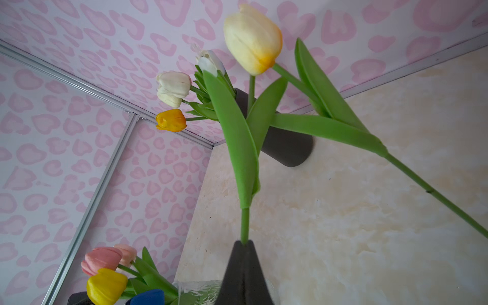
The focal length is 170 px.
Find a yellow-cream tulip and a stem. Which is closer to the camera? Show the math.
Yellow-cream tulip: at (171, 121), depth ≈ 26.7 cm
Stem: at (244, 216), depth ≈ 10.2 cm
Depths: 10.2 < 26.7
Closer to the camera: stem
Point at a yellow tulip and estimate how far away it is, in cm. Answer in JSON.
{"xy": [107, 284], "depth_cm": 21.7}
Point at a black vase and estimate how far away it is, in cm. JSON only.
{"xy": [288, 154], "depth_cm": 37.6}
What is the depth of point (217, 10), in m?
0.318
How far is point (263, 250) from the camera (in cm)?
40.8
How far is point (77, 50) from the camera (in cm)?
54.1
